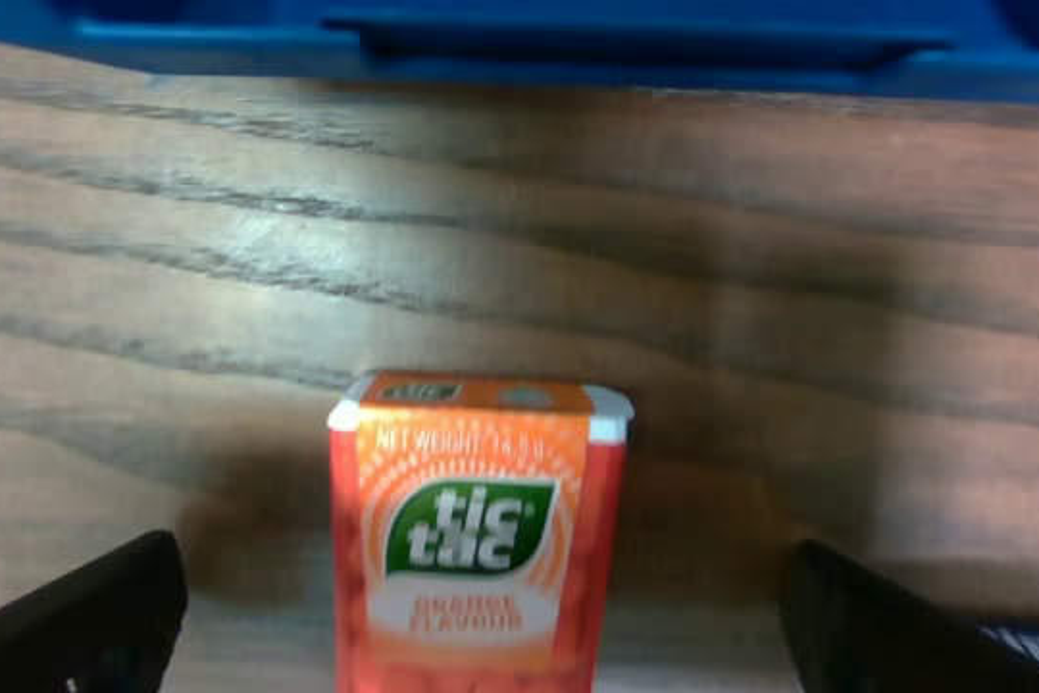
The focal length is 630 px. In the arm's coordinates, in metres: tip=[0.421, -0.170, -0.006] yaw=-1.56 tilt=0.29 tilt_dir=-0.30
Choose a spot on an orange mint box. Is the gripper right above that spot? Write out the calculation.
Orange mint box: pixel (478, 530)
Spot straight below the gripper: (471, 578)
Offset right in the image ≈ 0.000 m
Offset up in the image ≈ 0.015 m
Image right, in the arm's axes = (cos(yaw), sin(yaw)) = (cos(-1.56), sin(-1.56)) = (0.011, -1.000)
Image up, in the arm's axes = (-sin(yaw), cos(yaw)) = (1.000, 0.011)
Move = offset right × image right + offset up × image up = 0.000 × (0.011, -1.000) + 0.015 × (1.000, 0.011) = (0.015, 0.000) m
Goal = tip + move = (0.421, -0.170) + (0.015, 0.000) = (0.436, -0.170) m
Length of the move = √(0.015² + 0.000²) = 0.015 m
Lined up (within 0.02 m)? 0.015 < 0.02, so yes
